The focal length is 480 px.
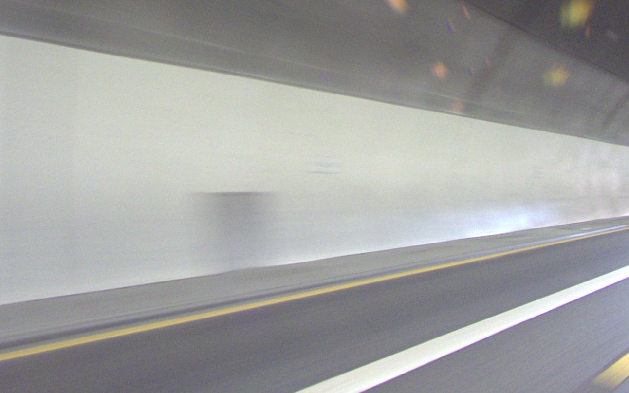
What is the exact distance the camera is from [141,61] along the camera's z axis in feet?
20.7

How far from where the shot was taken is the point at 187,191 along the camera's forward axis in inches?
283

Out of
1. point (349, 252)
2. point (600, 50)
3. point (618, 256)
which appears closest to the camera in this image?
point (349, 252)

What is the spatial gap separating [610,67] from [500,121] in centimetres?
534

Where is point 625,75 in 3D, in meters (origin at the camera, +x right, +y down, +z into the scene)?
(10.52, -4.01, 17.43)

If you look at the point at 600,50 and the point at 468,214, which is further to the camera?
the point at 600,50

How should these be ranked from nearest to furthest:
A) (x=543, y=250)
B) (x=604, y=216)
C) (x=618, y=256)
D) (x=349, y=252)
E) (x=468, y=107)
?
(x=349, y=252) → (x=618, y=256) → (x=543, y=250) → (x=468, y=107) → (x=604, y=216)

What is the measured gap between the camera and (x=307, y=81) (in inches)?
332

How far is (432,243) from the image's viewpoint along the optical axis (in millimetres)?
11221

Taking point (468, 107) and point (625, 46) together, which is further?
point (625, 46)

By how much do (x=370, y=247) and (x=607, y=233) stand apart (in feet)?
27.7

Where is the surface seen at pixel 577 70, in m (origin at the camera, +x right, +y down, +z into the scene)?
(7.62, -3.57, 14.84)

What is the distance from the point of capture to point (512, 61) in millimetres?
12437

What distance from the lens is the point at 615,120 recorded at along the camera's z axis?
19716mm

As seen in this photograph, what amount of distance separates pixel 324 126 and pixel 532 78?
753 centimetres

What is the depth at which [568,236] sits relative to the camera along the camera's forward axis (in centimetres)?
1344

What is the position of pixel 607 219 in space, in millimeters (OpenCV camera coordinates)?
(10662, 791, 18923)

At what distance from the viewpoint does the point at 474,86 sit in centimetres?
1210

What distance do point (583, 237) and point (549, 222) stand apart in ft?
9.69

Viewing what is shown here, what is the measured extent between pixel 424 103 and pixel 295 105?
384 cm

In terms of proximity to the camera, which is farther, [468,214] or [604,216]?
[604,216]

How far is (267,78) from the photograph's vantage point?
7.85 meters

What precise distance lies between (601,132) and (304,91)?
15.5 meters
